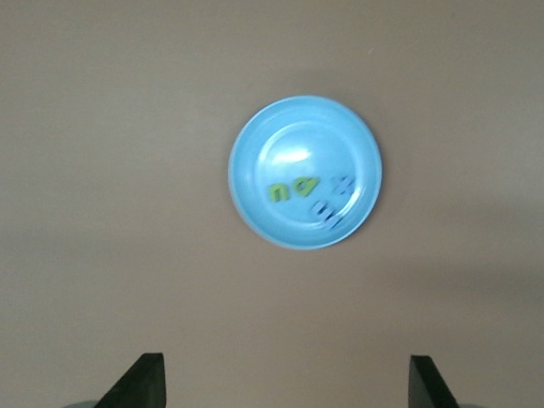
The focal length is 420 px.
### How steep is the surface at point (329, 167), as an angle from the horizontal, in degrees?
around 1 degree

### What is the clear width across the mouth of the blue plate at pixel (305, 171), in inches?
around 7.4 inches

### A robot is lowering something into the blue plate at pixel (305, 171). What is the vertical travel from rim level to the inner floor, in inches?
around 0.9 inches

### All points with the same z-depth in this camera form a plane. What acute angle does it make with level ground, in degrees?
around 12 degrees

